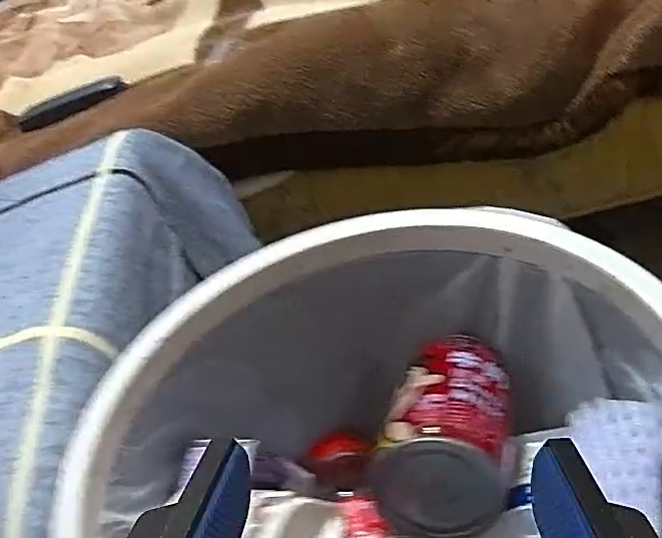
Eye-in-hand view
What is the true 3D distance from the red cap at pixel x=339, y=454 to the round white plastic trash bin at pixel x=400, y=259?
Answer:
95 mm
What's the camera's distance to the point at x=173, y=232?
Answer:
The camera is 419 mm from the point at x=173, y=232.
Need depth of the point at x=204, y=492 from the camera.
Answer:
Depth: 96 mm.
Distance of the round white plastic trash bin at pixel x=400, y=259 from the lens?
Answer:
That's 270 mm.
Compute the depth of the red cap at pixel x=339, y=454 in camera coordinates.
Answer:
Roughly 282 mm from the viewpoint.
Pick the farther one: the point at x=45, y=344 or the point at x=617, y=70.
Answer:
The point at x=617, y=70 is further away.
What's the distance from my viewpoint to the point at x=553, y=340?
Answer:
The depth is 248 mm.
